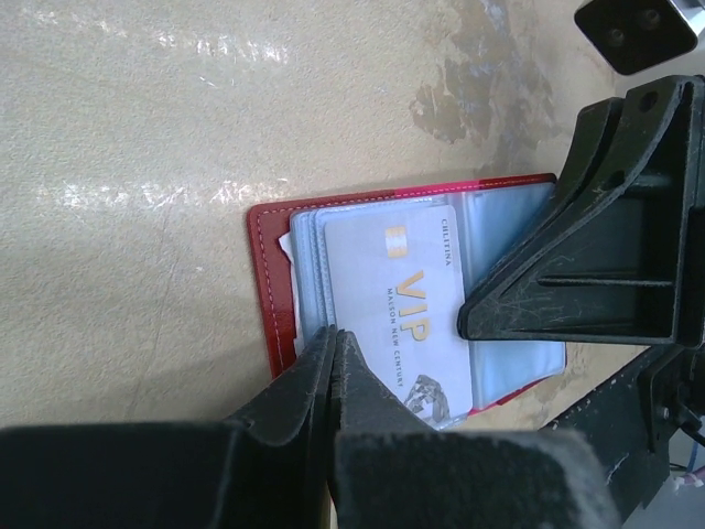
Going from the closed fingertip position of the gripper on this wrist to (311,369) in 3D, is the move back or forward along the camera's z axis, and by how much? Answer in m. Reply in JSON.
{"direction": "back", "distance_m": 0.045}

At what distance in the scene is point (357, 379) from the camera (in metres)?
0.098

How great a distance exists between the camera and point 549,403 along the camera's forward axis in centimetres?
26.6

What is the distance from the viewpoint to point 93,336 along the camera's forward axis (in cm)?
11.4

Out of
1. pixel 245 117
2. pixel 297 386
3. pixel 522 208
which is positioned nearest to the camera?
pixel 297 386

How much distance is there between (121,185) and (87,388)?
56 mm

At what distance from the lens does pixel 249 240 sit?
14.2 centimetres

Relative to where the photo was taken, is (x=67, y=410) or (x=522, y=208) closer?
(x=67, y=410)

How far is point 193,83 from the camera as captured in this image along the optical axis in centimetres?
12.9

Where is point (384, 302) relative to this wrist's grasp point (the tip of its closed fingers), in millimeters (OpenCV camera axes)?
(17, -12, 10)

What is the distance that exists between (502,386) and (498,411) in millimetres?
51

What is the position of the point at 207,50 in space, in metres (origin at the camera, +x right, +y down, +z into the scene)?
(-0.047, -0.067, 0.132)

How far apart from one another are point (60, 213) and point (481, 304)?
0.454 ft

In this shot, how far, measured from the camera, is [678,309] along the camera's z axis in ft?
0.520

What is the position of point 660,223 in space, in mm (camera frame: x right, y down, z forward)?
(114, -17, 161)

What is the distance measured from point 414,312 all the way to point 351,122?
7.7 cm

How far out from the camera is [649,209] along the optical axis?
16.5 centimetres

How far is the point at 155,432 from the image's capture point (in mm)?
33

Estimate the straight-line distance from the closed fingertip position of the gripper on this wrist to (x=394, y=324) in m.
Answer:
0.025

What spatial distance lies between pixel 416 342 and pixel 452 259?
0.036m

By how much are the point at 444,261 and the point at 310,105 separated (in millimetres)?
78

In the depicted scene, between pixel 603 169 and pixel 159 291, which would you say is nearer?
pixel 159 291

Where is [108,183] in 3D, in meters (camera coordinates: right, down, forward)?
(-0.068, -0.023, 0.116)

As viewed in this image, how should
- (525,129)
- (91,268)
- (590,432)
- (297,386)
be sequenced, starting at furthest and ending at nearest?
(590,432) → (525,129) → (91,268) → (297,386)

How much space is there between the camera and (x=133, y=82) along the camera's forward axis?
0.391 ft

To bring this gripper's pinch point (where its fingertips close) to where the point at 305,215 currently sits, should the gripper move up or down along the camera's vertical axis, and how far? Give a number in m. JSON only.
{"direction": "up", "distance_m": 0.042}

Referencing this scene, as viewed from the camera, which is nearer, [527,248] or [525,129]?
[527,248]
